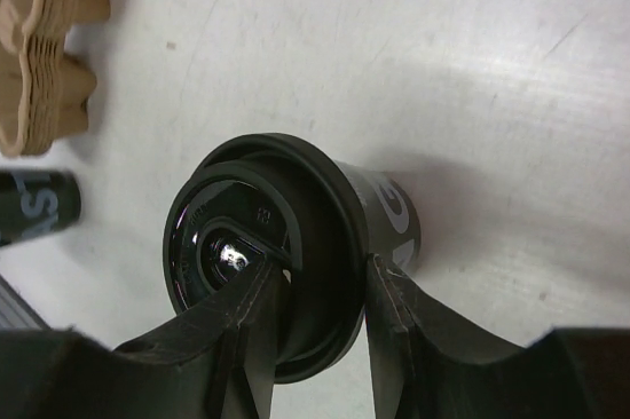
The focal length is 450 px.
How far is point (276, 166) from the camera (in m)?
0.149
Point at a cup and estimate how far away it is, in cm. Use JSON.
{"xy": [12, 206], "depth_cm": 39.2}
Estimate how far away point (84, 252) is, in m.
0.458
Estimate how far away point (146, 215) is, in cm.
38.0
